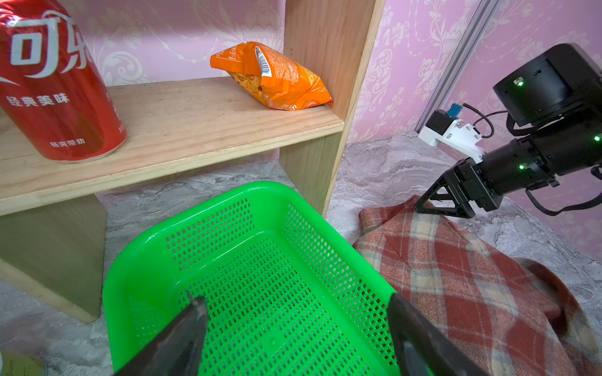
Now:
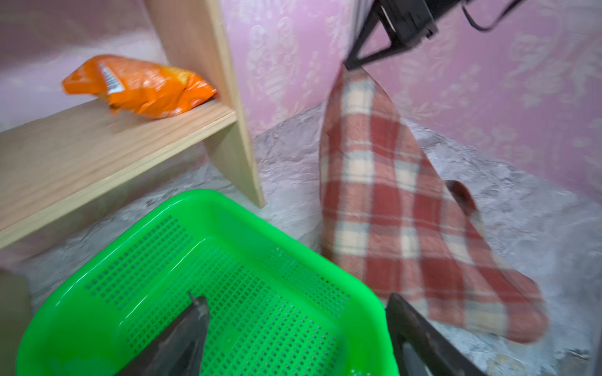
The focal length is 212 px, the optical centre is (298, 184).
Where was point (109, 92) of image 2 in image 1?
[262, 75]
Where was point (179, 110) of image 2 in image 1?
[294, 107]
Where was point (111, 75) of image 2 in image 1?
[265, 60]
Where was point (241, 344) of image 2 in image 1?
[285, 352]
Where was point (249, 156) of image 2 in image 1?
[335, 167]
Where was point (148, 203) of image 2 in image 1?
[216, 180]
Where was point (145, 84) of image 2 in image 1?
[286, 76]
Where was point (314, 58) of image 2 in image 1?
[399, 93]
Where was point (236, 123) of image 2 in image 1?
[340, 133]
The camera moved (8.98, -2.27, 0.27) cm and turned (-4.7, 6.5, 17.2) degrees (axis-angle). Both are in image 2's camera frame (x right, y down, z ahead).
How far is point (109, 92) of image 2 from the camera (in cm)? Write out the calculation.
Match in image 1: (262, 75)
Lens distortion: small, but non-square pixels can throw off triangulation
Estimated depth ≈ 21.0 cm
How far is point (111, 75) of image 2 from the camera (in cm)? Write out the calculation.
Match in image 1: (265, 60)
Lens distortion: small, but non-square pixels can throw off triangulation
Estimated depth ≈ 21.7 cm
